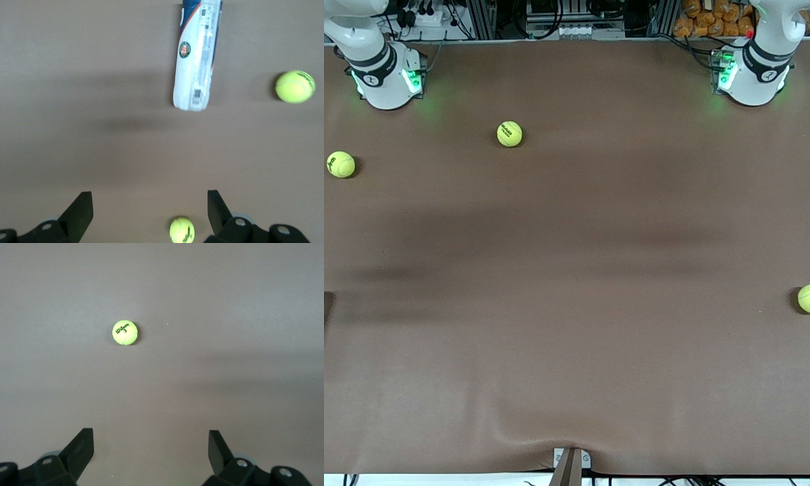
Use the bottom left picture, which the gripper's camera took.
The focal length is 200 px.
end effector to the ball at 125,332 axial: 14.4 inches
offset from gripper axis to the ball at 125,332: Left: 3.6 inches and up: 4.8 inches
